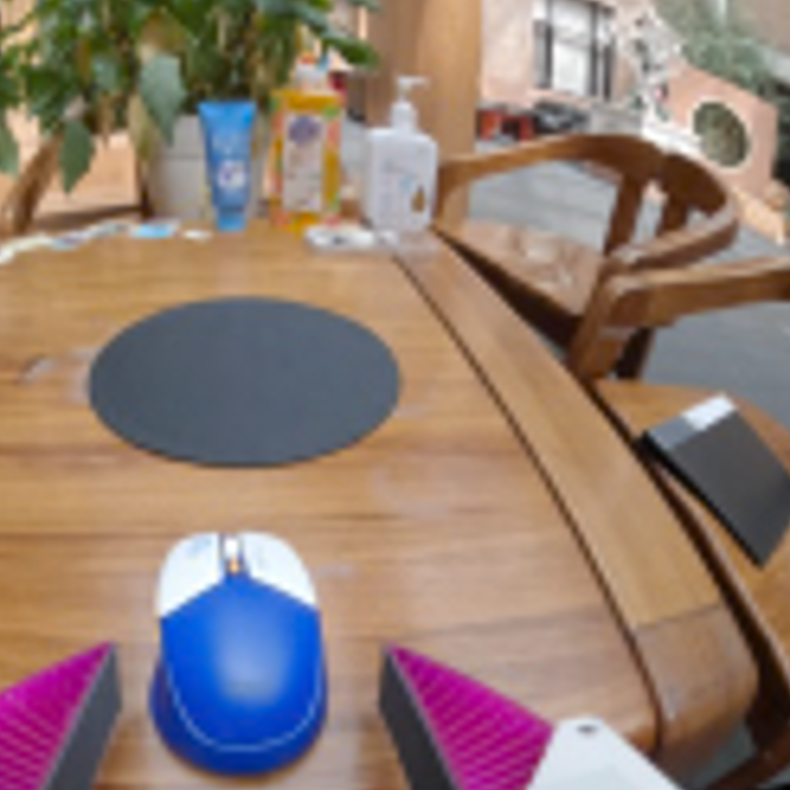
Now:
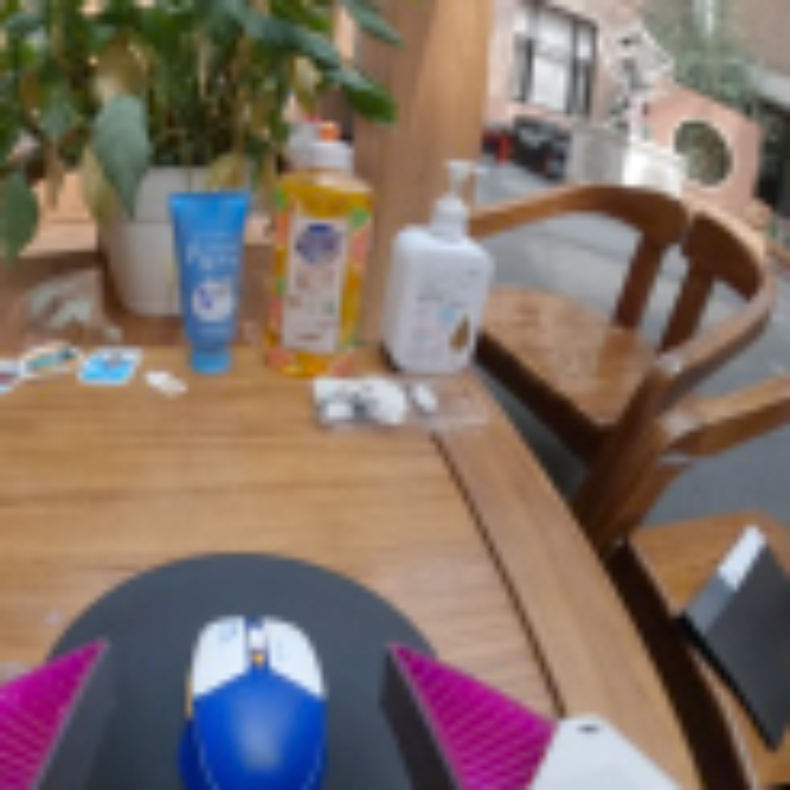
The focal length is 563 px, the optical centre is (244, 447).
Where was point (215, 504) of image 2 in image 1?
[230, 282]
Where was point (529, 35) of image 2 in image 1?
[548, 21]
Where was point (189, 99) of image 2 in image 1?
[213, 65]
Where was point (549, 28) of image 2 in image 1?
[567, 15]
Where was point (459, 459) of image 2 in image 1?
[412, 267]
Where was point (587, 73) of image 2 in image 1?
[606, 58]
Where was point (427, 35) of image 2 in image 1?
[422, 11]
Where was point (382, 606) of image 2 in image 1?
[343, 320]
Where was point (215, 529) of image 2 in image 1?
[229, 291]
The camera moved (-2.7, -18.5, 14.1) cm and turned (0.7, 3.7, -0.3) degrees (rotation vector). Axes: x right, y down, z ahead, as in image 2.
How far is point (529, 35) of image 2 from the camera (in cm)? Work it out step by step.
In image 1: (548, 21)
Lens distortion: too large to triangulate
Depth by eye ≈ 481.0 cm
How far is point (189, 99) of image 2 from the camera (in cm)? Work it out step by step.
In image 1: (213, 65)
Lens distortion: too large to triangulate
Depth by eye ≈ 75.4 cm
